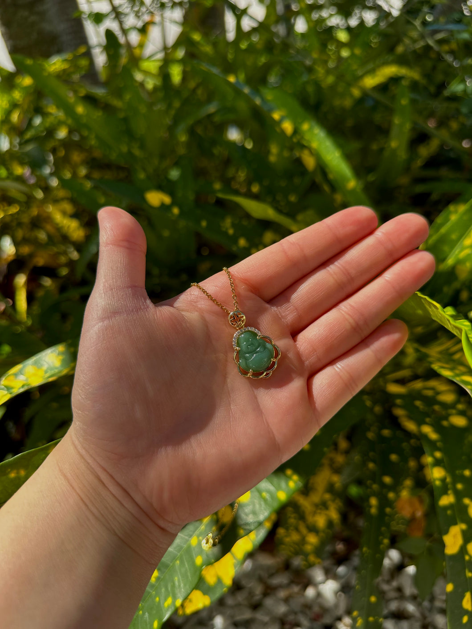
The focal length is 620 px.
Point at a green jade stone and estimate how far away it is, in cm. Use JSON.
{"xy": [254, 352], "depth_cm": 23.2}
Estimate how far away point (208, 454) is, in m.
0.22
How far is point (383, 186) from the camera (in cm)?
31.9
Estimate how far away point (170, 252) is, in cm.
31.2
